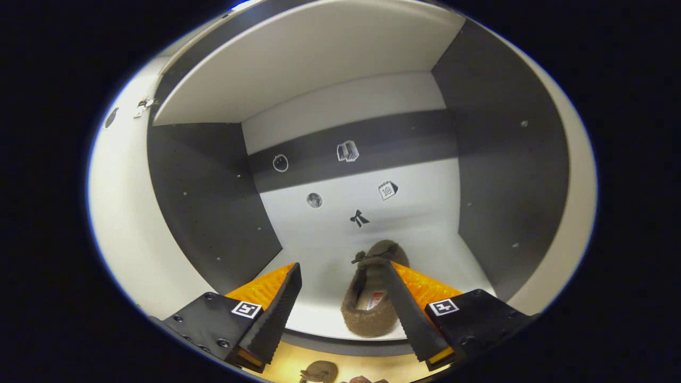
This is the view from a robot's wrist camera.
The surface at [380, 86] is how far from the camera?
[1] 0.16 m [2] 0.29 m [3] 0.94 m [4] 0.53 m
[2]

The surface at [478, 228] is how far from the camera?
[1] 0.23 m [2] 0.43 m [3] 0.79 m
[1]

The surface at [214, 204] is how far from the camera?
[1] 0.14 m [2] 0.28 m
[2]

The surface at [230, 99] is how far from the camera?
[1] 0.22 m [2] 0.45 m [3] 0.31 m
[1]

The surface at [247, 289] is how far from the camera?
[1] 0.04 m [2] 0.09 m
[2]

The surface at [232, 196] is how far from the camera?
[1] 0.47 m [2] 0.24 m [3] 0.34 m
[3]

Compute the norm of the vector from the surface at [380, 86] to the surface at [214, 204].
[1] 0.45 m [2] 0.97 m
[1]

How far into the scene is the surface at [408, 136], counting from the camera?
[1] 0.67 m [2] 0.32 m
[2]

